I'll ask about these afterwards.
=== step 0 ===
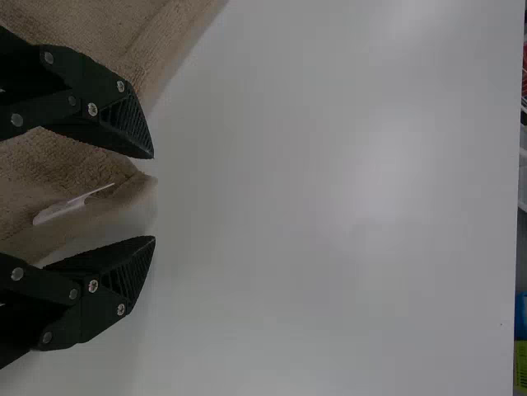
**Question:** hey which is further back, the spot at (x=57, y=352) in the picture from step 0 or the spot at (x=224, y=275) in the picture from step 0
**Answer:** The spot at (x=224, y=275) in the picture from step 0, by depth.

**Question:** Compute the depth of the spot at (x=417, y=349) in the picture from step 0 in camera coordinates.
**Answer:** Maybe 27.3 cm.

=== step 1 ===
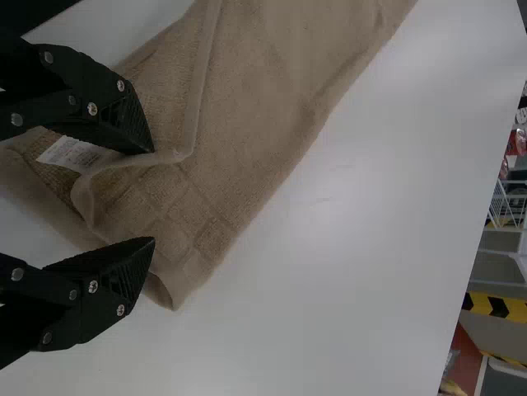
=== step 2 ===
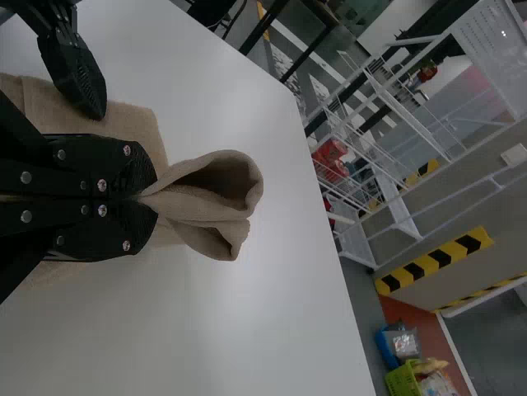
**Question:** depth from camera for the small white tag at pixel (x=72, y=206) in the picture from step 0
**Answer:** I'd estimate 17.7 cm.

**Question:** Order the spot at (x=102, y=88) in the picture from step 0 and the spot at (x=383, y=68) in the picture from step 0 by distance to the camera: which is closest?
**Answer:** It's the spot at (x=102, y=88) in the picture from step 0.

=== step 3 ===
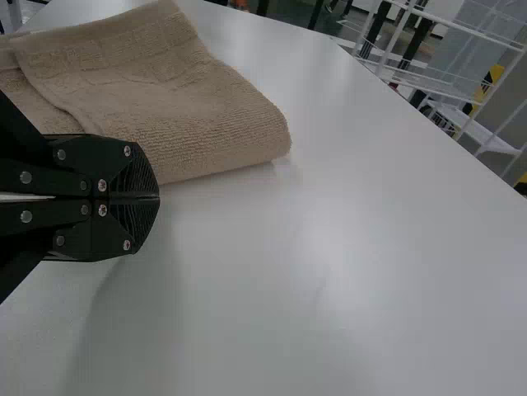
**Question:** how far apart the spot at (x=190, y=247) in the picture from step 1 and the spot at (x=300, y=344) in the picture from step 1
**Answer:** Straight line: 15.3 cm.

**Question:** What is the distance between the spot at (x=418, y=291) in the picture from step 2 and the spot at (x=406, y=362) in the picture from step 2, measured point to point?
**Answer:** Estimated: 72.4 cm.

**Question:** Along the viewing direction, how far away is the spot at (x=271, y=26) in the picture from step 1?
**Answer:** The camera is 29.7 cm from the spot at (x=271, y=26) in the picture from step 1.

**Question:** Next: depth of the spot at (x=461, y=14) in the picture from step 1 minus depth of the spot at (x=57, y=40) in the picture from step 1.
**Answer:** About 37.6 cm.

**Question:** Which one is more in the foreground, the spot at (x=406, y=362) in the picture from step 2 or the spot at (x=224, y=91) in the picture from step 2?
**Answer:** Looks like the spot at (x=224, y=91) in the picture from step 2.

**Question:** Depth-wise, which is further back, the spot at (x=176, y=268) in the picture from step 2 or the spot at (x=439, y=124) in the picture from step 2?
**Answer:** The spot at (x=439, y=124) in the picture from step 2, it's more distant.

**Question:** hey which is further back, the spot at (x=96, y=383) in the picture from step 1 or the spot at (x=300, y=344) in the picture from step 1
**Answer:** The spot at (x=300, y=344) in the picture from step 1 is the more distant one.

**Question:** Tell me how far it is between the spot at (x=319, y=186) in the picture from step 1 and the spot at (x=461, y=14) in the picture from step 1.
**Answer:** I get 50.2 cm.

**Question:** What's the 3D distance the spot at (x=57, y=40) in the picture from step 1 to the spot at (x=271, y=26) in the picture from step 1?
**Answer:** Looks like 17.4 cm.

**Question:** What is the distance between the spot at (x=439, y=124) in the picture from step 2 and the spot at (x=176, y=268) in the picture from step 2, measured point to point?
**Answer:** I get 221.3 cm.

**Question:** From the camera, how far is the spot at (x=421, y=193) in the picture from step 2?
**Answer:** It's 233.0 cm away.

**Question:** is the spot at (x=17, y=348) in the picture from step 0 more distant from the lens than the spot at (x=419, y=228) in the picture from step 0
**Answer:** no

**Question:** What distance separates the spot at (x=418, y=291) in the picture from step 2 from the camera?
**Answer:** It's 232.3 cm away.

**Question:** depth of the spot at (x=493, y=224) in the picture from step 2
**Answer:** 187.1 cm from the camera.

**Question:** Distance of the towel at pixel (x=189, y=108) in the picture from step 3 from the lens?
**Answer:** About 26.8 cm.

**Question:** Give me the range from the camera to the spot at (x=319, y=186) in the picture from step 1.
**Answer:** Approximately 33.8 cm.

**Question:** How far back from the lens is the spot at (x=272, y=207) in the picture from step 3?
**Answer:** It's about 25.6 cm away.

